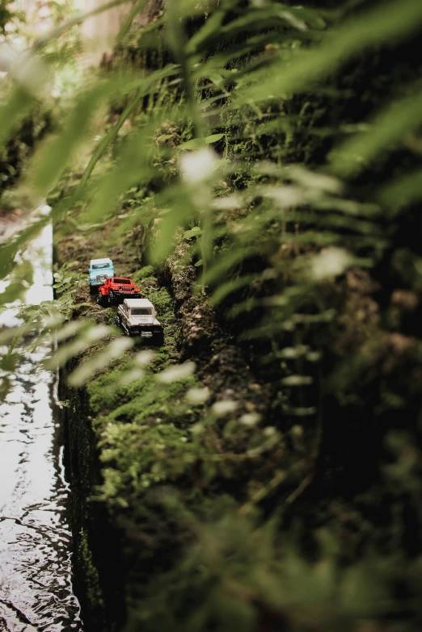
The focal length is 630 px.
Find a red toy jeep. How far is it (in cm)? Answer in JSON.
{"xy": [116, 291], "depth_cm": 60.7}
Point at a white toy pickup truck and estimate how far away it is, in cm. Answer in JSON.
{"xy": [139, 320], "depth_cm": 53.5}
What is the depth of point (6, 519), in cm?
60.7
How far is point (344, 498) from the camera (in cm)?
37.0
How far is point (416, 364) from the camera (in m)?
0.354
